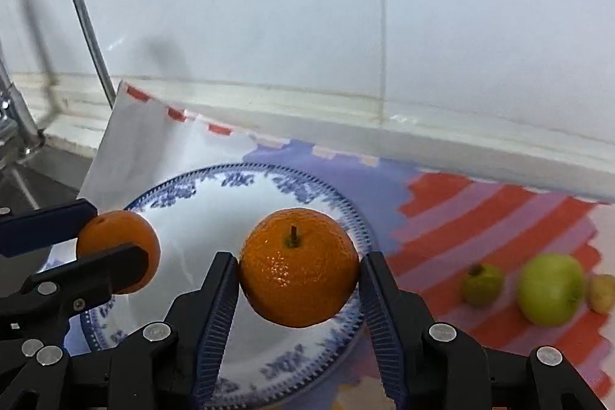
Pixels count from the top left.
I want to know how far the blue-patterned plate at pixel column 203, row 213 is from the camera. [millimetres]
Approx. 304 millimetres
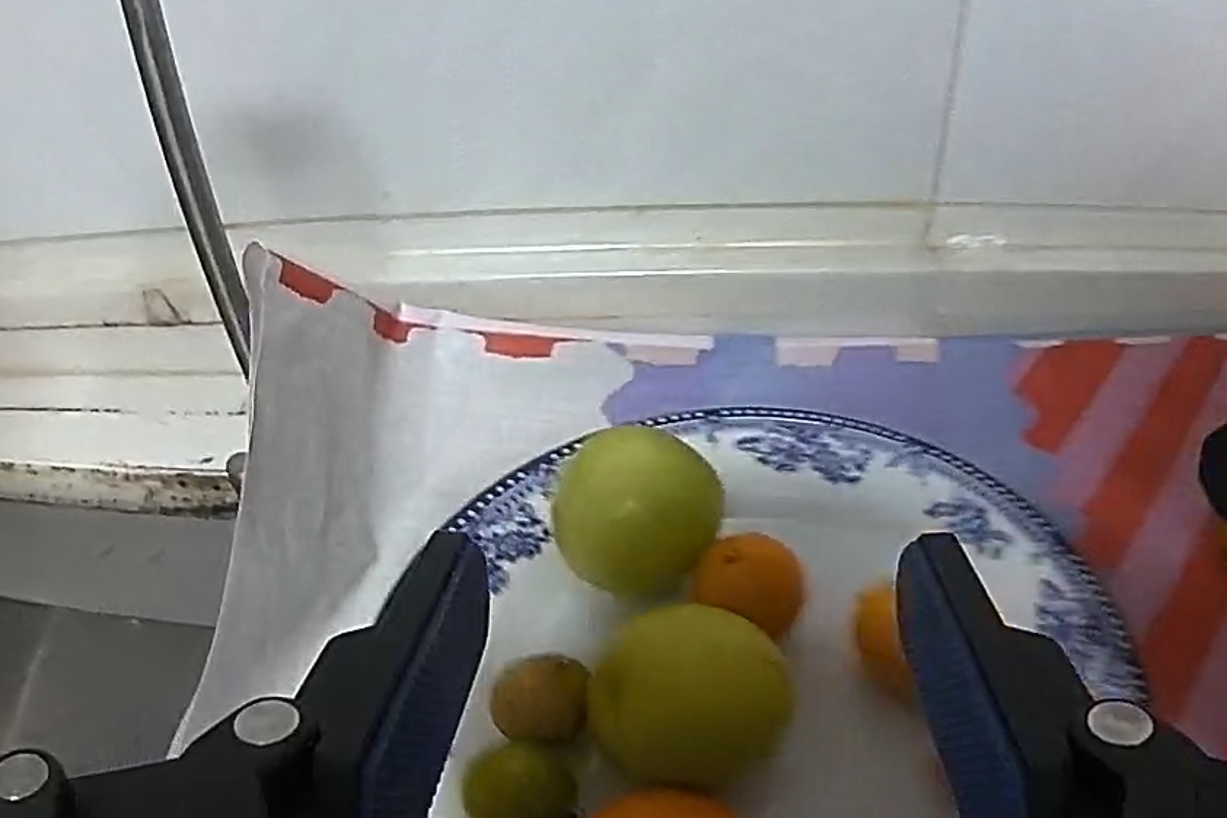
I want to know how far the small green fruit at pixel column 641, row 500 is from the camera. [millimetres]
Approx. 236 millimetres
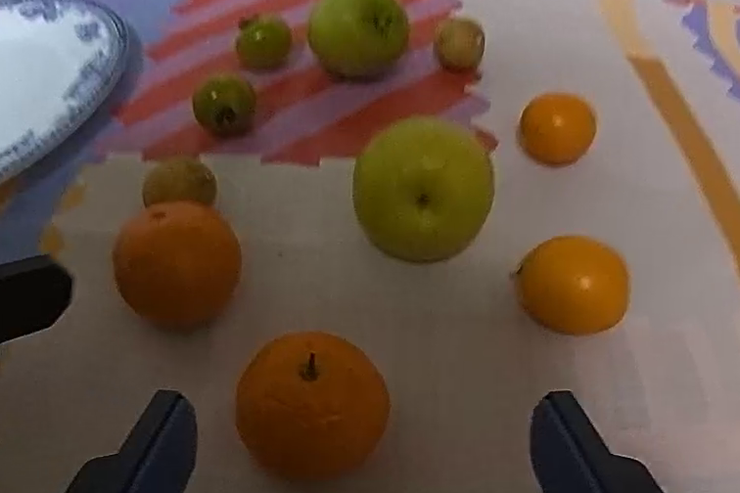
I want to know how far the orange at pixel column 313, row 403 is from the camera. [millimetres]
Approx. 142 millimetres
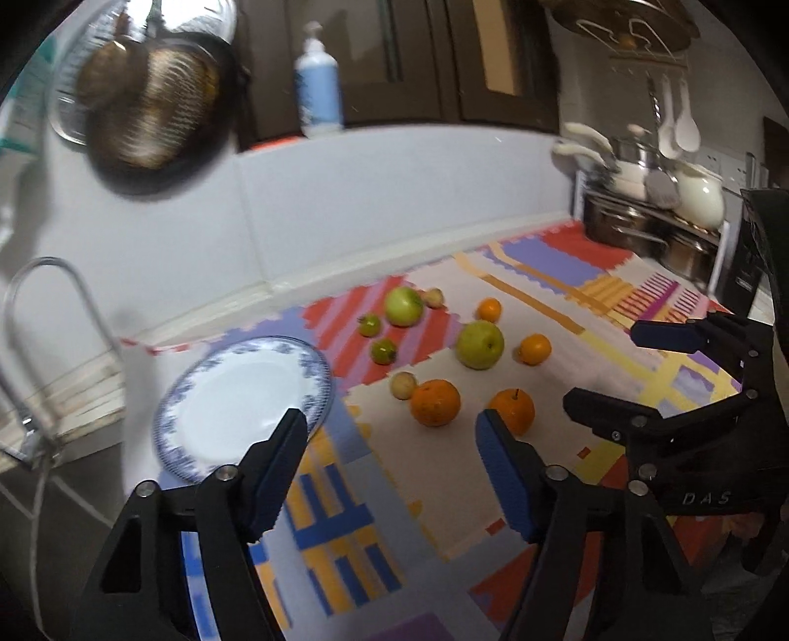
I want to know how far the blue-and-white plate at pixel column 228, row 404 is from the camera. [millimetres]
Approx. 295 millimetres
